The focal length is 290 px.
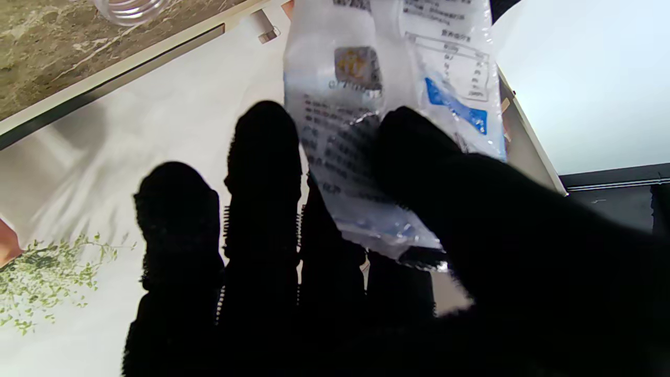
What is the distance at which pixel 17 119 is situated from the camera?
407 mm

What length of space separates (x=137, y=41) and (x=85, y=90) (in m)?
0.124

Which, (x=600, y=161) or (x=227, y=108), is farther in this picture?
(x=600, y=161)

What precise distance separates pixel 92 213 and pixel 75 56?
0.856 feet

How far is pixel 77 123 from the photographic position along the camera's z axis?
495mm

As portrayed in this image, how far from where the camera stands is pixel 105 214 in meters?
0.504

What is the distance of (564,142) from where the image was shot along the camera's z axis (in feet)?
3.469

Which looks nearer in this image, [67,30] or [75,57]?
[67,30]

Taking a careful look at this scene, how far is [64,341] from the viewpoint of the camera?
18.26 inches

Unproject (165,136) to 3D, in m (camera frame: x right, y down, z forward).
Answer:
(-0.311, -0.098, 0.556)

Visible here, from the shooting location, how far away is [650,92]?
0.815 metres

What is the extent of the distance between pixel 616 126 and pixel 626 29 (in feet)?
1.166

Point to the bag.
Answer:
[366, 104]

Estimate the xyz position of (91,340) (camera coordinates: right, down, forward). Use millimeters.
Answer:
(-399, 261, 481)

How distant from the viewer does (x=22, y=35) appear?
29.6cm

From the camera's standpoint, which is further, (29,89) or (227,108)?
(227,108)

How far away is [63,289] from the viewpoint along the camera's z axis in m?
0.469

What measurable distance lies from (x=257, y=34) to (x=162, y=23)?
257 millimetres
